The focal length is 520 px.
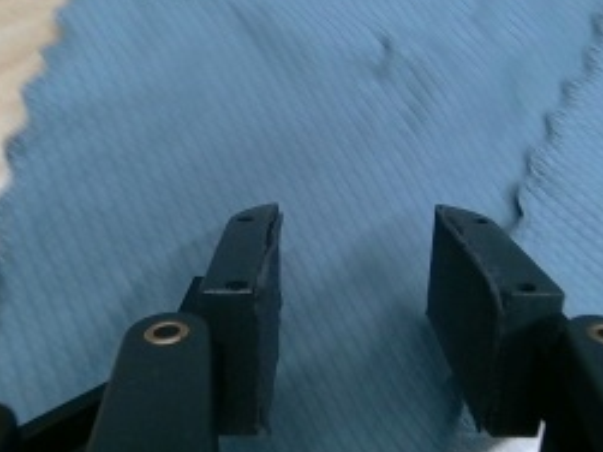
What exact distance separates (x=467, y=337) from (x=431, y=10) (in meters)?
0.104

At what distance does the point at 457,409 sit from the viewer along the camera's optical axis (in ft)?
0.359

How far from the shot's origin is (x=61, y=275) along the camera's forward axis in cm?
10.9

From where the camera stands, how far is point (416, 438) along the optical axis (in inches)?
4.18

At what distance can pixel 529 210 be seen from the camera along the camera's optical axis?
0.129 metres

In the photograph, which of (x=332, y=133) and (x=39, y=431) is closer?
(x=39, y=431)

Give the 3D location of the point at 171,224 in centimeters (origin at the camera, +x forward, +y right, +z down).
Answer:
(11.6, -2.9, 0.0)

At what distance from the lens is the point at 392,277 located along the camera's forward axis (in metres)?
0.118

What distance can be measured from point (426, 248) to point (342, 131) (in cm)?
3.6

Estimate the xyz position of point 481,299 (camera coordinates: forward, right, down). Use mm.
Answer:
(76, 26, 11)

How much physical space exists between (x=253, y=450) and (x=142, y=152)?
0.227ft

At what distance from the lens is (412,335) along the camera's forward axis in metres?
0.114

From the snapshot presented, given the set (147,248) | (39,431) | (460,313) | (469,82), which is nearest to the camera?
(39,431)

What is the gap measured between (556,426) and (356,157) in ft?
0.248

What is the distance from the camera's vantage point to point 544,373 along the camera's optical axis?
0.073 m

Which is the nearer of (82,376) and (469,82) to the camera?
(82,376)

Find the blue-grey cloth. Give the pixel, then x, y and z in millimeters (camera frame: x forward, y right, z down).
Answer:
(373, 85), at (136, 19, -37)

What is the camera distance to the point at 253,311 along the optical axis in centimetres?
7.2
